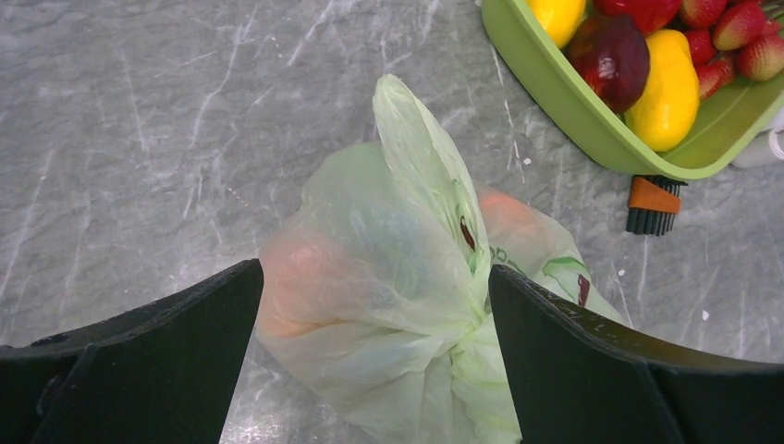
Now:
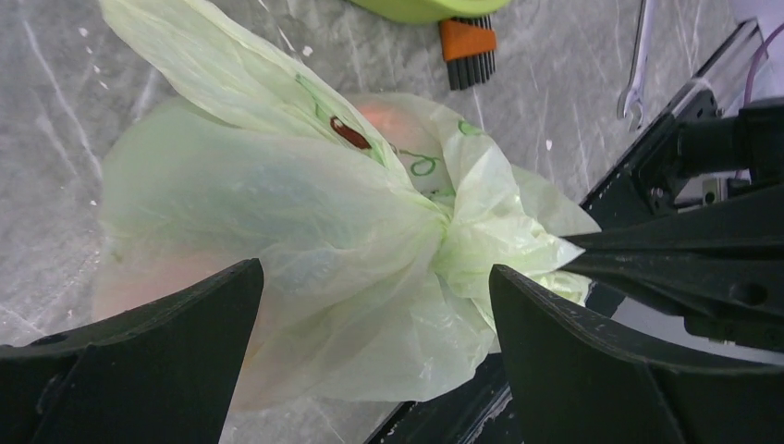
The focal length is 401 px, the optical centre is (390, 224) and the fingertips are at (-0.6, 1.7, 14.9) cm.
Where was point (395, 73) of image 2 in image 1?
[584, 200]
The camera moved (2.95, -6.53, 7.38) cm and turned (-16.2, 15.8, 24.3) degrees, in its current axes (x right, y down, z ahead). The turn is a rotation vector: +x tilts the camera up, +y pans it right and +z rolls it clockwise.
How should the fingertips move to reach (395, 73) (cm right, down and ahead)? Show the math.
Match in image 1: (584, 200)
Lens distortion: small
With the camera's turn undone = (584, 200) rotated by (16.2, -15.8, -24.3) degrees = (423, 34)
Parallax in y = 34 - 73 = -39 px
Pixels from centre = 34 - 224 = -190 px
Depth = (focal length × move down - pixels from centre × move ahead) / parallax = (401 × (-6.53) - (-190) × 7.38) / (-39) = (-2618.53 - (-1402.2)) / (-39) = -1216.33 / (-39) = 31.2 cm
Right of the camera = (x - centre x) × depth / focal length = (395 - 390) × 31.2 / 401 = 0.4 cm
Down from the camera = (y - centre y) × depth / focal length = (73 - 224) × 31.2 / 401 = -11.7 cm
Offset = (right, down, depth) - fingertips = (0.4, -11.7, 31.2) - (-0.6, 1.7, 14.9) = (1.0, -13.4, 16.3) cm
Between the fingers? no
